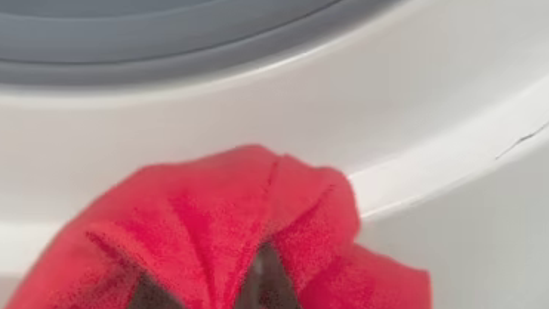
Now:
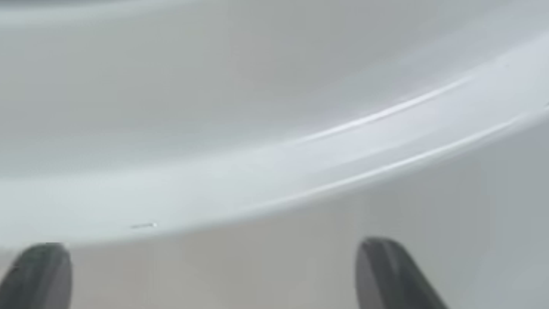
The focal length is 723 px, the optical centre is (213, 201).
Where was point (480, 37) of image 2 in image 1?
[443, 110]
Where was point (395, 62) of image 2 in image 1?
[380, 130]
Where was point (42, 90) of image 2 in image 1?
[116, 152]
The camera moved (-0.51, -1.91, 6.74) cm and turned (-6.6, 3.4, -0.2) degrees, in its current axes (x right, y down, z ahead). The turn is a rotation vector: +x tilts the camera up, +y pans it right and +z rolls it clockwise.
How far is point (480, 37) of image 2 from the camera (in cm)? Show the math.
Same point in image 1: (443, 110)
Lens distortion: small
Corrected for the turn = (443, 110) rotated by (6.6, -3.4, 0.2) degrees = (401, 27)
Shift in x = 401 - 480 = -79 px
Pixels from centre = 401 - 213 = 188 px
Depth = (focal length × move right - pixels from centre × move ahead) / shift = (723 × (-0.51) - 188 × 6.74) / (-79) = (-368.73 - 1267.12) / (-79) = -1635.85 / (-79) = 20.7 cm
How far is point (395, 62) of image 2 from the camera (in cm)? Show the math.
Same point in image 1: (380, 130)
Lens distortion: small
Corrected for the turn = (380, 130) rotated by (6.6, -3.4, 0.2) degrees = (338, 46)
Shift in x = 338 - 395 = -57 px
Pixels from centre = 338 - 213 = 125 px
Depth = (focal length × move right - pixels from centre × move ahead) / shift = (723 × (-0.51) - 125 × 6.74) / (-57) = (-368.73 - 842.5) / (-57) = -1211.23 / (-57) = 21.2 cm
